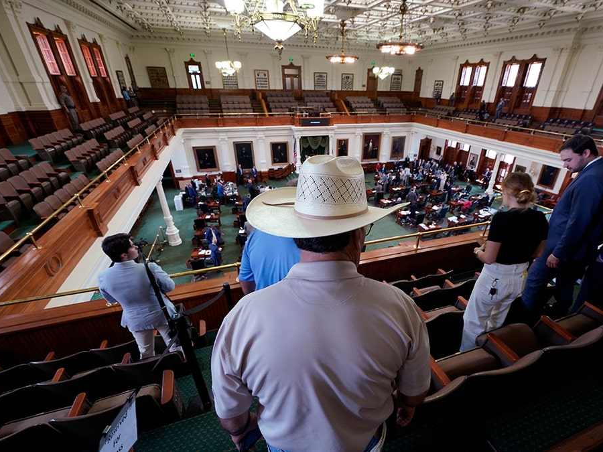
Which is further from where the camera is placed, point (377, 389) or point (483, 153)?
point (483, 153)

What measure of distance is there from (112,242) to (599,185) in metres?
4.12

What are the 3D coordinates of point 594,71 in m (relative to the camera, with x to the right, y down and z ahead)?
(12.68, -6.67, 11.09)

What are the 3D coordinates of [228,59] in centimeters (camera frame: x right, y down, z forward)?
(-446, -1038, 1770)

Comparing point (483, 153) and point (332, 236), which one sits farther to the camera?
point (483, 153)

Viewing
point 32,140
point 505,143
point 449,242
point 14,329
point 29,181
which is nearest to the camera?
point 14,329

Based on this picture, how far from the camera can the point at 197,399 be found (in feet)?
8.48

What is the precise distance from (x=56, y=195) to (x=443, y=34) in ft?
64.9

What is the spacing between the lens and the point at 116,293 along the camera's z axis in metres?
2.52

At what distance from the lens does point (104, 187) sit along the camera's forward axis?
5.35 metres

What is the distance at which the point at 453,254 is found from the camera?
13.6 feet

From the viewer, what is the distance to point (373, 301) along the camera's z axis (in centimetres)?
88

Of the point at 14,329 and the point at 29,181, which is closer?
the point at 14,329

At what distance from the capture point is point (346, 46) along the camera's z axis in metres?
19.6

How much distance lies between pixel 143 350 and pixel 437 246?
12.9 ft

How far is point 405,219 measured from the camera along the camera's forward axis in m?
10.6

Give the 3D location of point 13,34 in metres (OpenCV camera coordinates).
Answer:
(-7.52, -5.04, 7.86)

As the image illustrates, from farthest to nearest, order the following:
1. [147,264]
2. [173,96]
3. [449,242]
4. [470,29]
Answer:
[173,96], [470,29], [449,242], [147,264]

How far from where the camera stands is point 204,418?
87.7 inches

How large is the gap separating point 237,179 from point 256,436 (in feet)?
51.5

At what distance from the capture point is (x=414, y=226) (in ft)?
33.8

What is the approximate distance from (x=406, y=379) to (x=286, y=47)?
22202mm

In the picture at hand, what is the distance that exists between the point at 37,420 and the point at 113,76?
16421 mm
